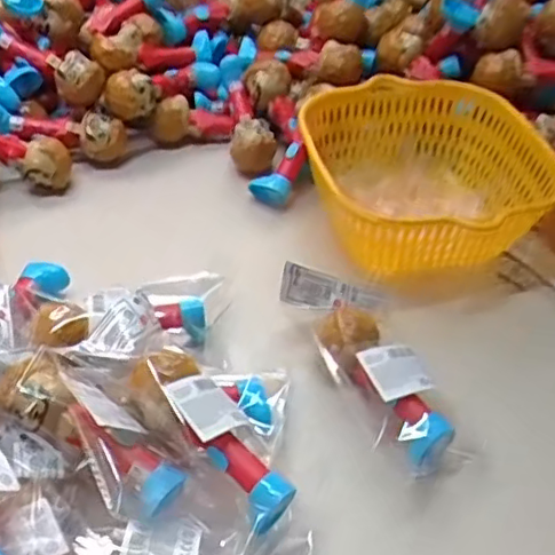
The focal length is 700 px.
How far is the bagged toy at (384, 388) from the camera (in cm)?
47.1
